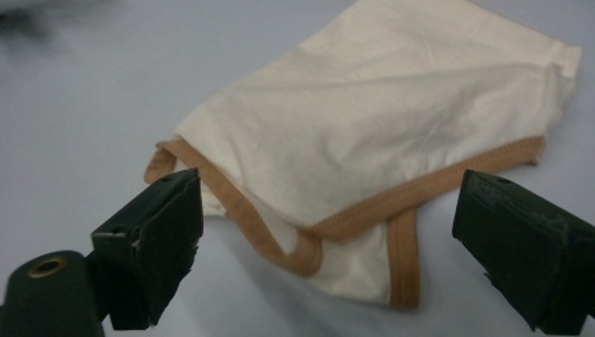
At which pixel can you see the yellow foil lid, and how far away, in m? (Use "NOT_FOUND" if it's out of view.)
NOT_FOUND
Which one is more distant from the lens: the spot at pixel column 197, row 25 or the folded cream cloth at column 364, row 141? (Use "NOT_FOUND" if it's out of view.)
Between the spot at pixel column 197, row 25 and the folded cream cloth at column 364, row 141, the greater distance from the camera belongs to the spot at pixel column 197, row 25.
